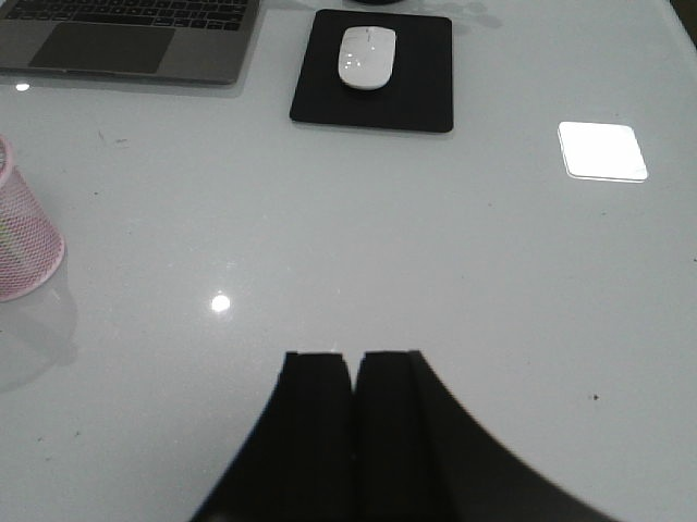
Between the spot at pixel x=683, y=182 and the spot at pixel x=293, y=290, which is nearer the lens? spot at pixel x=293, y=290
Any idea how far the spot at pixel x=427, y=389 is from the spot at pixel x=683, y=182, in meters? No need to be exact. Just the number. 0.50
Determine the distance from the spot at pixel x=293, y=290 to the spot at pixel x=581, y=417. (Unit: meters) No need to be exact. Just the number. 0.22
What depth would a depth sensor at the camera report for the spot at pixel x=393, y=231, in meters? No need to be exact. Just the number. 0.45
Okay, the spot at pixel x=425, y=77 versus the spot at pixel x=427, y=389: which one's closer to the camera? spot at pixel x=427, y=389
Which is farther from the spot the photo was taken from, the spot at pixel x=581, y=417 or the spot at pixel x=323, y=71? spot at pixel x=323, y=71
